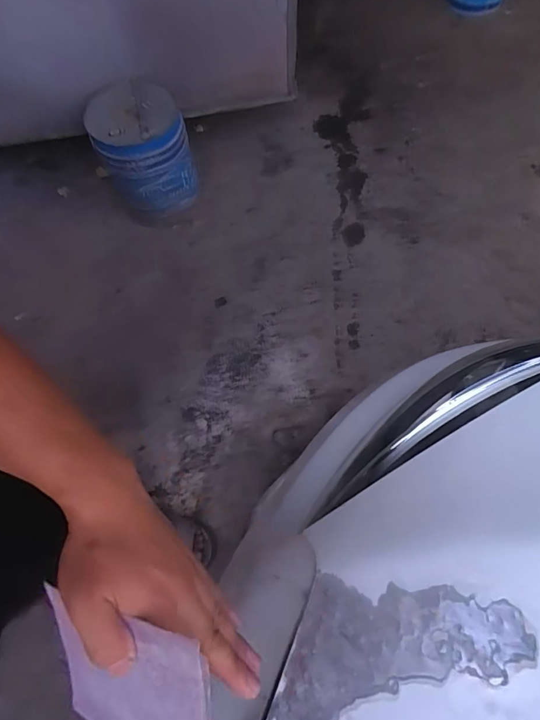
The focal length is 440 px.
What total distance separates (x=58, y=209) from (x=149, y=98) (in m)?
0.530

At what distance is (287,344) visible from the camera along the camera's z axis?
132.5cm

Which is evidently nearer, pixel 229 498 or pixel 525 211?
pixel 229 498

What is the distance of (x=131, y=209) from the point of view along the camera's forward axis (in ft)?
4.909

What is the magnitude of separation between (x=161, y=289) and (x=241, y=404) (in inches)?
19.33

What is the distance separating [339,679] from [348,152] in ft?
5.158

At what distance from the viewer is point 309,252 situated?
141.8cm

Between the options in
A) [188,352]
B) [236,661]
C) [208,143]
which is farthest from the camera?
[208,143]

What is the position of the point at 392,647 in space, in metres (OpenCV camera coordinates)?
(0.085, 0.198, 0.316)

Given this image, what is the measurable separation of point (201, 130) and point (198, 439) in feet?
3.554

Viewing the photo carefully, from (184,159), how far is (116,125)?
7.89 inches

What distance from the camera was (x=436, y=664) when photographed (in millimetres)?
303

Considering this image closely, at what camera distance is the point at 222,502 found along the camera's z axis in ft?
3.894

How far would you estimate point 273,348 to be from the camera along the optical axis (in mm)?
1325

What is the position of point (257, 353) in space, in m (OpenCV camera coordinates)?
(-0.035, -0.023, 1.313)

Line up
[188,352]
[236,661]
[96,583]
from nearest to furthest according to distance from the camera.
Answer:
[96,583] → [236,661] → [188,352]

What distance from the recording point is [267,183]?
1492 millimetres

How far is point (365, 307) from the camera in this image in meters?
1.341

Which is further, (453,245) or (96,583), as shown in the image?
(453,245)

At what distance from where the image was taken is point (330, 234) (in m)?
1.449

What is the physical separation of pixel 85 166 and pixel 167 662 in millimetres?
1602

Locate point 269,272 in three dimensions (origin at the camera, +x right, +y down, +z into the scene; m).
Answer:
(0.000, -0.284, 1.381)

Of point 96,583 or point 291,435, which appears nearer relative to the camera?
point 96,583
